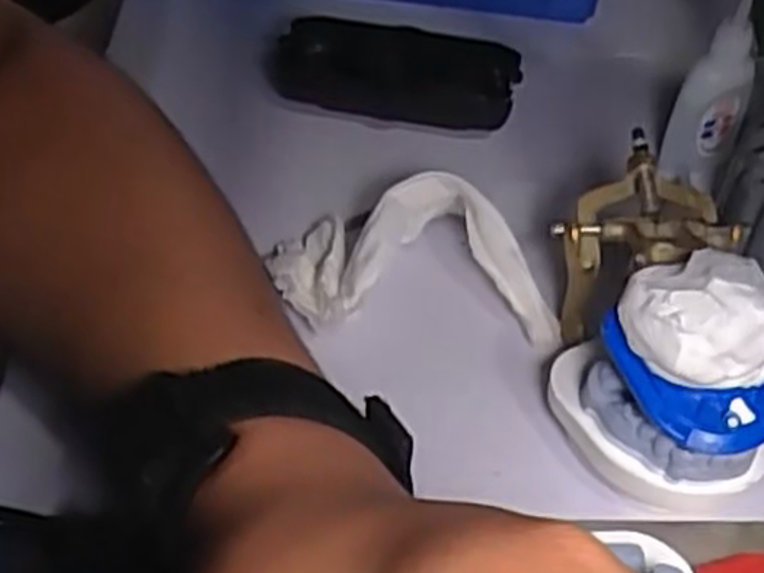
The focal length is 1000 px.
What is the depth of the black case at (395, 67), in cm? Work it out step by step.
Edges: (269, 58), (514, 89)
Physical size ≈ 11.9 cm
Size in pixels = √((514 - 269)² + (89 - 58)²) = 247 px
Depth = focal length · physical size / size in pixels = 1000 · 11.9 / 247 = 48.2 cm
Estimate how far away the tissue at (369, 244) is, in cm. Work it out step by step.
Edges: (265, 260), (540, 290)
Physical size ≈ 10.8 cm
Size in pixels = √((540 - 265)² + (290 - 260)²) = 277 px
Depth = focal length · physical size / size in pixels = 1000 · 10.8 / 277 = 39.0 cm
